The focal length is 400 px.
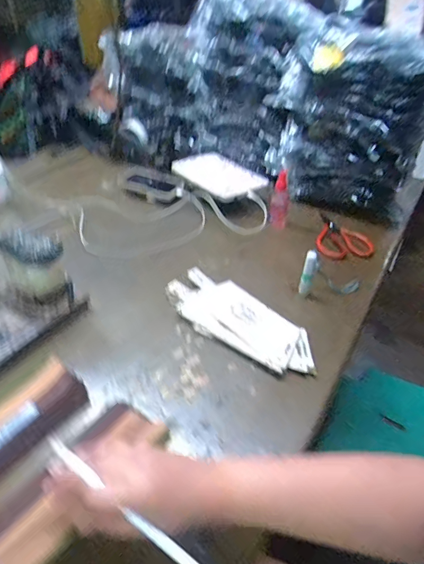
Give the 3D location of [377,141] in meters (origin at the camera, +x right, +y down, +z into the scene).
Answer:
(0.309, -0.263, 0.743)

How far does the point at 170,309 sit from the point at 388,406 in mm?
552

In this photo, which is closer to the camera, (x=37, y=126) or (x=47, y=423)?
(x=47, y=423)

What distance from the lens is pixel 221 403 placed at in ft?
1.705

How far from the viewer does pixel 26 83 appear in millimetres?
1198

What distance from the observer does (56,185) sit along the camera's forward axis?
1257 mm

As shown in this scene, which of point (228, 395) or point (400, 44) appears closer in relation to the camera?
point (228, 395)

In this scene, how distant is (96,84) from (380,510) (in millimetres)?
1265

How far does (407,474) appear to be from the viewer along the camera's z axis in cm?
33.1

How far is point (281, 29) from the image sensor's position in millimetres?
826

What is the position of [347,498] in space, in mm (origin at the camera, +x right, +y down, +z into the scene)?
(116, 185, 339)

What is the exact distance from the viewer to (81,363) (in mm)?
574

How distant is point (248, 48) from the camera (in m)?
0.871

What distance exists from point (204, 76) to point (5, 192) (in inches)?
21.71

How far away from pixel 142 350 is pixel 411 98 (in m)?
0.679

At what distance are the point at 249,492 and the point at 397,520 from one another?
122 mm

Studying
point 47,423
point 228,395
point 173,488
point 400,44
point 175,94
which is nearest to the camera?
point 173,488

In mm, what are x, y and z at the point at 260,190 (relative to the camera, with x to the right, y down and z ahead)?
(107, -202, 881)

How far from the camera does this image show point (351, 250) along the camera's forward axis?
81.8 centimetres

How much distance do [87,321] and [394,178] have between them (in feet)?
2.147

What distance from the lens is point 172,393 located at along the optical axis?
529mm

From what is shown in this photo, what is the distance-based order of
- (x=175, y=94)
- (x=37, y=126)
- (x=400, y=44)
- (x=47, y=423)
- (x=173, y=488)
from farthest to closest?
(x=37, y=126) > (x=175, y=94) > (x=400, y=44) > (x=47, y=423) > (x=173, y=488)

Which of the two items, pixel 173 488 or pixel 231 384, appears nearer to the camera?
pixel 173 488
